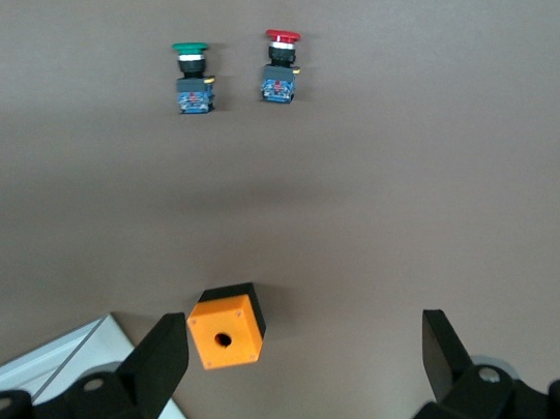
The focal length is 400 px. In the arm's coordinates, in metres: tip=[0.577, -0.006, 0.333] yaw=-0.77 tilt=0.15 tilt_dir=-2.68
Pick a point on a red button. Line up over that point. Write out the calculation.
Red button: at (281, 67)
Spot straight below the gripper: (333, 150)
Offset right in the image: about -0.056 m
Offset up in the image: about 0.099 m
Image right, in the arm's axes = (cos(yaw), sin(yaw)) = (cos(-0.77), sin(-0.77)) = (0.718, -0.696)
Image up, in the arm's axes = (-sin(yaw), cos(yaw)) = (0.696, 0.718)
Move = offset right * image right + offset up * image up = -0.056 * (0.718, -0.696) + 0.099 * (0.696, 0.718) = (0.029, 0.110) m
Target = tip + move = (0.577, -0.006) + (0.029, 0.110) = (0.606, 0.104) m
Length of the move = sqrt(0.029^2 + 0.110^2) = 0.114 m
Lined up already (within 0.02 m)? 0.114 >= 0.02, so no
